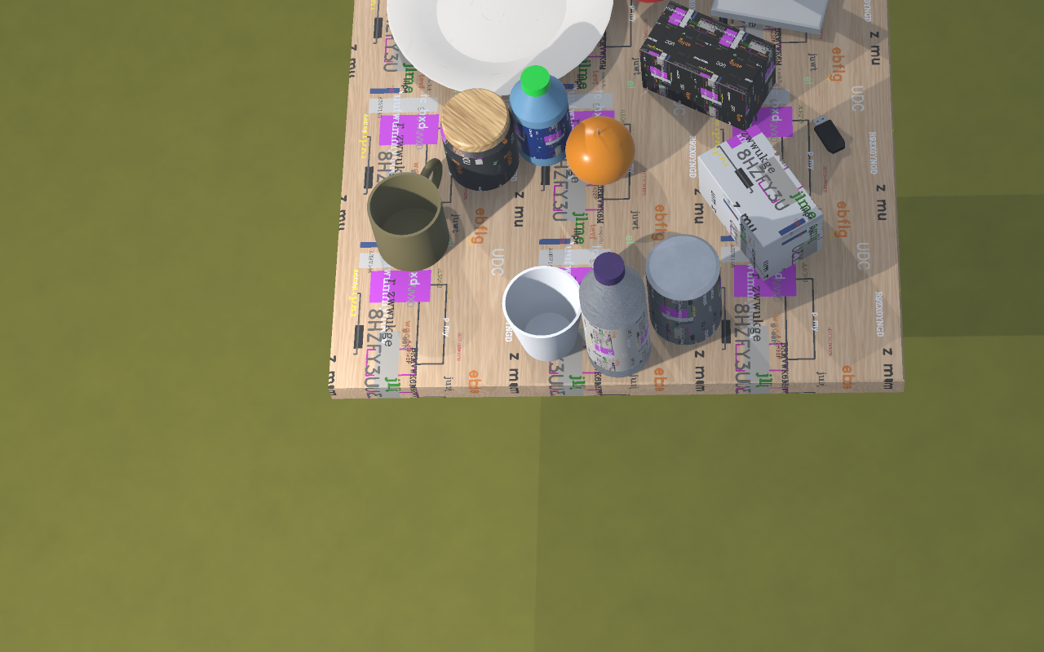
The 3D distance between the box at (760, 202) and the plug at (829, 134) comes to 0.5 ft.
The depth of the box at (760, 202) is 8.3 ft.
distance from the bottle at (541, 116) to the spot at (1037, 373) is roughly 3.3 ft
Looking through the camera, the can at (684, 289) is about 8.1 ft away.
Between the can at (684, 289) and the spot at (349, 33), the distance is 4.3 ft.
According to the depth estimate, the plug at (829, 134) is 8.7 ft from the camera.
